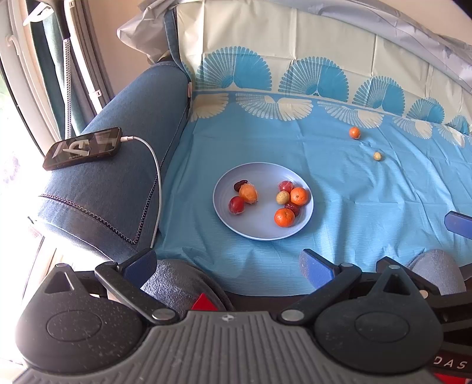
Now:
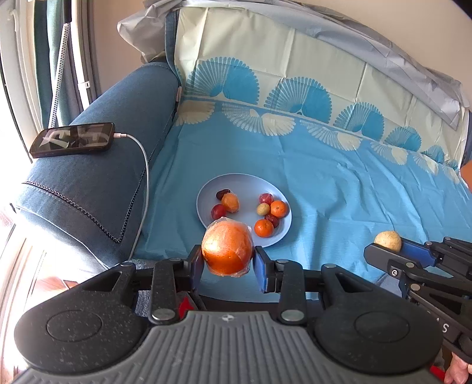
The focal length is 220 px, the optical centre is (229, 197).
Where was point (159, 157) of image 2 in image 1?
[175, 156]
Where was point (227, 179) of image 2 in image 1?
[245, 170]
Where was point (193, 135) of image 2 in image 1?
[208, 129]
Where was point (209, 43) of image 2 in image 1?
[212, 36]
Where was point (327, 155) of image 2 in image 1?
[349, 135]
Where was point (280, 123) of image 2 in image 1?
[297, 107]
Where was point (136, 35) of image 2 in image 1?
[138, 39]
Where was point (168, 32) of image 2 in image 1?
[169, 31]
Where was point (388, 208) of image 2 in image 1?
[417, 186]
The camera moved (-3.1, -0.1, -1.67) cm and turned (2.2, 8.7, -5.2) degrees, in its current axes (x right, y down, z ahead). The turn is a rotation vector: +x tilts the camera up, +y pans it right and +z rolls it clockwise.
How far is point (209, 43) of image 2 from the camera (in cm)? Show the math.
Same point in image 1: (212, 36)
Lens distortion: too large to triangulate
Depth ≈ 60.9 cm
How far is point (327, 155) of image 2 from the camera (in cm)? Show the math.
Same point in image 1: (349, 135)
Lens distortion: too large to triangulate
Depth ≈ 66.2 cm
